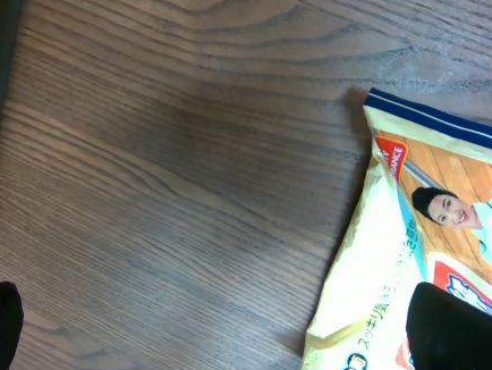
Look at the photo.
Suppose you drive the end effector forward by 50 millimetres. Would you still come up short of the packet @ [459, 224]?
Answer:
Yes
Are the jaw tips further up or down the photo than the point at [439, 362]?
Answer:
Up
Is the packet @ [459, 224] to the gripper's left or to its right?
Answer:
right
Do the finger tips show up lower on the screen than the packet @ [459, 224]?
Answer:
Yes
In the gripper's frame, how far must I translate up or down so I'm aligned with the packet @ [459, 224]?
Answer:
37 millimetres down
